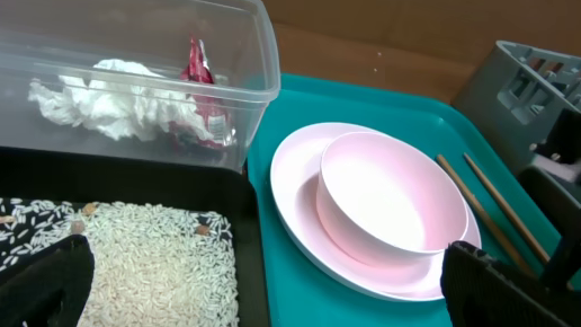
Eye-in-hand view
[request] What's the horizontal offset of the wooden chopstick located at x=499, y=236 from the tool tip in this view, in millimetres? Answer in a sentence.
[reply] My estimate is 216 millimeters right.
[request] What forward advance puts the fingertips level with the plate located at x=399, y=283, in millimetres? Tell me briefly.
[reply] Around 122 millimeters forward.
[request] Can you see if the plate is left of the fingertips? Write 1 for yes and 0 for no.
[reply] 0
[request] In the approach direction, what's the distance between the fingertips and the wooden chopstick located at x=499, y=236, in millimetres? Tell me briefly.
[reply] About 190 millimeters along the axis.
[request] How much do I need to move up or down, in my own frame, to center the gripper on the plate, in millimetres? Answer in a sentence.
[reply] It's 152 millimeters down.
